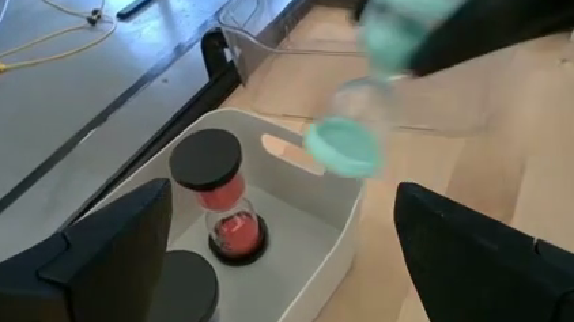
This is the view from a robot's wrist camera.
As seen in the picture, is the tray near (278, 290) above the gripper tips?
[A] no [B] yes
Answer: A
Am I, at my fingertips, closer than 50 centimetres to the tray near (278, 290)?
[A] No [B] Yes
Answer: B
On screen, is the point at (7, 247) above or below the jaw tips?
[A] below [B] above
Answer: A
